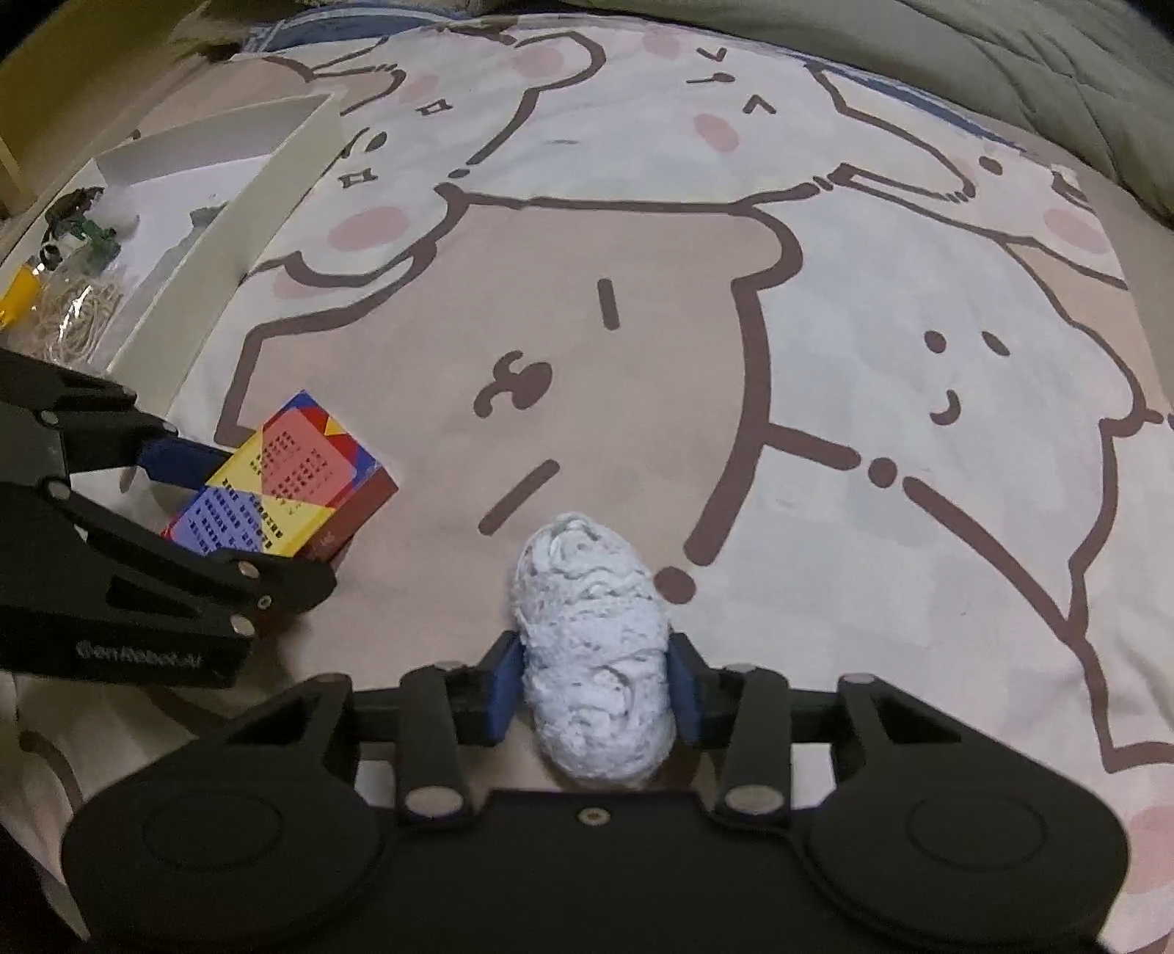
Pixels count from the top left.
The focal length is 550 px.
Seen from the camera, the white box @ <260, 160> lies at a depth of 30.7 centimeters.
